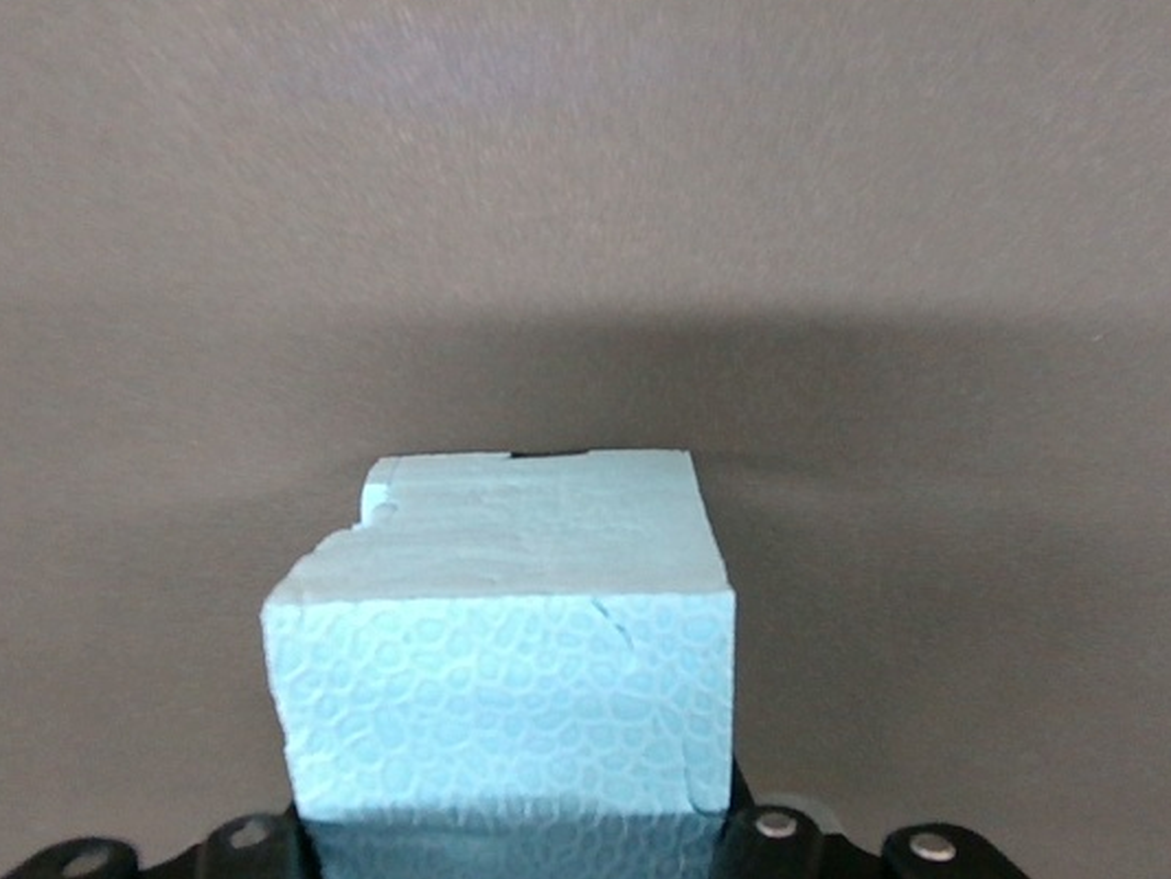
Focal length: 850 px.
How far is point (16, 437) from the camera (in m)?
0.16
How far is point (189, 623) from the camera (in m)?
0.17
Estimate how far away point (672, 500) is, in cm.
13.8
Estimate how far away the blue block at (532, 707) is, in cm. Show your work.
Real size ≈ 5.9 cm
Endpoints: (278, 712), (730, 704)
Size in pixels = √((730 - 278)² + (712 - 704)²) = 452 px
Distance from the camera = focal length · real size / size in pixels = 850 · 5.9 / 452 = 11.1 cm
